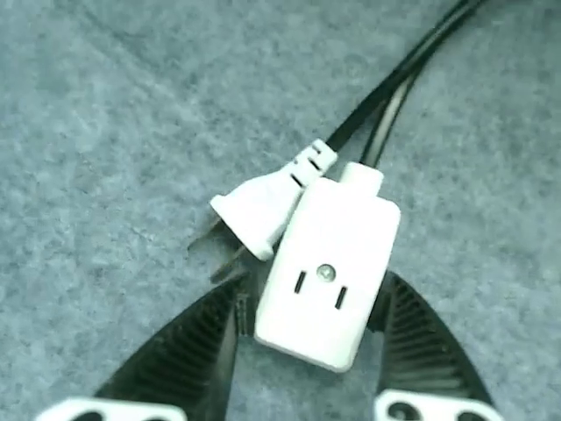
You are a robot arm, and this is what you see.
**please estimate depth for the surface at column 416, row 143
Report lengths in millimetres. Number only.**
125

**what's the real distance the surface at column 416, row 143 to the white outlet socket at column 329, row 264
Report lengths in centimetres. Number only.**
5.1

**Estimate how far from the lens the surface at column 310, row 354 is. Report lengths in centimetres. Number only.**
10.5

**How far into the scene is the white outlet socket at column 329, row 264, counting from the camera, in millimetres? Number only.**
105

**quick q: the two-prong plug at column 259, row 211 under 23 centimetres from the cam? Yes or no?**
yes

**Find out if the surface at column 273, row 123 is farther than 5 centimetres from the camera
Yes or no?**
yes

